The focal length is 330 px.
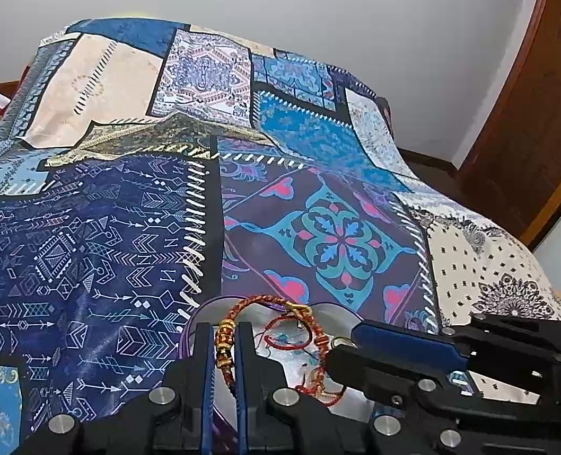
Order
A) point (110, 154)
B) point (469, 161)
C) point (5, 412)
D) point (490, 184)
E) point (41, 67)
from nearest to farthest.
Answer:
1. point (5, 412)
2. point (110, 154)
3. point (41, 67)
4. point (490, 184)
5. point (469, 161)

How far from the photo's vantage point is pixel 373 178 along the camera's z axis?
50.5 cm

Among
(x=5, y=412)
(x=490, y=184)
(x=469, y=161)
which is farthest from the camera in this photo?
(x=469, y=161)

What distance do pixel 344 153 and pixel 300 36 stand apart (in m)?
1.03

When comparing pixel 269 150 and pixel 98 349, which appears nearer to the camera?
pixel 98 349

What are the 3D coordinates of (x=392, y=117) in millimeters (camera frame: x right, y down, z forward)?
(662, -637, 1743)

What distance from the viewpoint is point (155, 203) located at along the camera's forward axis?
21.8cm

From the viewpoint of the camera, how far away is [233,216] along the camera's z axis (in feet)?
0.74

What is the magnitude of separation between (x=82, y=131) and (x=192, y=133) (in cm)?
17.7

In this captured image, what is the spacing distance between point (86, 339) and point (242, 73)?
0.58 metres

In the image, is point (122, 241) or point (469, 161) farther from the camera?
point (469, 161)

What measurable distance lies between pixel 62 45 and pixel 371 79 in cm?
148.7

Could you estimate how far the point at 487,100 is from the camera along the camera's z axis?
1.75 metres

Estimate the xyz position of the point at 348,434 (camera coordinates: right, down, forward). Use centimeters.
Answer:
(1.9, 5.0, 6.7)

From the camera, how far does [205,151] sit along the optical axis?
28.7 cm

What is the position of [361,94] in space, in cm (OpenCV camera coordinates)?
(20.8, -32.8, 74.6)

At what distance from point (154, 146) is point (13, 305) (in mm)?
181

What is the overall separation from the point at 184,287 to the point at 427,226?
0.826 feet

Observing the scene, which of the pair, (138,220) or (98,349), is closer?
(98,349)

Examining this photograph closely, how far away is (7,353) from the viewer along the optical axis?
0.445 ft

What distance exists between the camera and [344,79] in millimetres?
739

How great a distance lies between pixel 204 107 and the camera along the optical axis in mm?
483

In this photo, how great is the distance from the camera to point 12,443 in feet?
0.37
